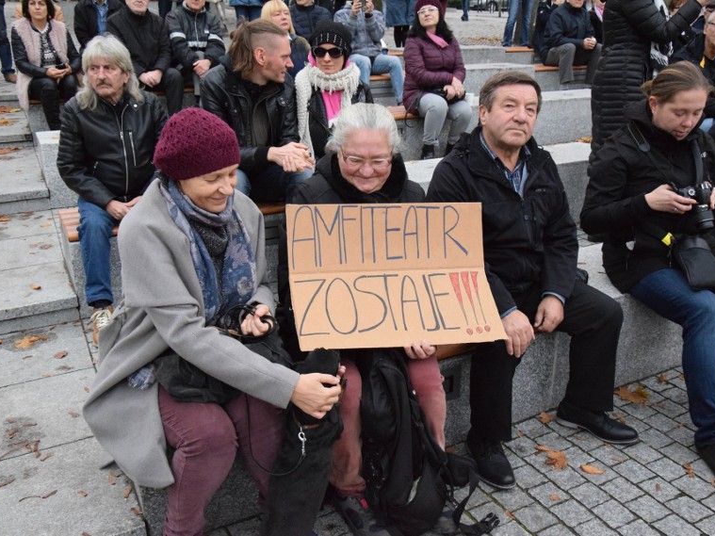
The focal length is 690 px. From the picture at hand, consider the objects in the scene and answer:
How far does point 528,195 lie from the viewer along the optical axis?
3387 mm

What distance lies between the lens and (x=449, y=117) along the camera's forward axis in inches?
288

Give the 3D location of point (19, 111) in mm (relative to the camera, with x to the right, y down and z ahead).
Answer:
(-3920, -1813, 7949)

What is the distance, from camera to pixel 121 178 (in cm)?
437

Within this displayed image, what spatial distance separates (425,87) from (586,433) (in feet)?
15.0

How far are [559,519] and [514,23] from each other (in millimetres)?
12325

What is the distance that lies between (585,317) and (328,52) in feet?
9.14

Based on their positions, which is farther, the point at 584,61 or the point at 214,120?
the point at 584,61

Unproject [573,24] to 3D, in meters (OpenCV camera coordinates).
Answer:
(3.25, -3.68, 10.31)

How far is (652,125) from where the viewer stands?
3647 mm

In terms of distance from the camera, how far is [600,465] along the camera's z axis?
132 inches

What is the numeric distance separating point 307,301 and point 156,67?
5.05 m

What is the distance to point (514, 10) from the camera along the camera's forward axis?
13.1 m

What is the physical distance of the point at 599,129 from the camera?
5586 mm

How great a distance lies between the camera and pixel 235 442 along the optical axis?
8.19 ft

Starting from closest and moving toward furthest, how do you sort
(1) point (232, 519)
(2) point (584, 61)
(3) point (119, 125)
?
(1) point (232, 519), (3) point (119, 125), (2) point (584, 61)

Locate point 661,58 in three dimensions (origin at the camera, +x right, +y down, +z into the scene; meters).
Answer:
(2.51, -1.72, 5.64)

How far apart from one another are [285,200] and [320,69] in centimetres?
116

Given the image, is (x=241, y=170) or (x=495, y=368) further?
(x=241, y=170)

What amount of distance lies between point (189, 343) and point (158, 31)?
18.3 feet

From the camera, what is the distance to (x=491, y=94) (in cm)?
335

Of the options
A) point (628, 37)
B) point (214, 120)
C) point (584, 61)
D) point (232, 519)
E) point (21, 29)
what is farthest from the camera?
point (584, 61)

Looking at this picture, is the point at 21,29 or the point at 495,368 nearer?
the point at 495,368
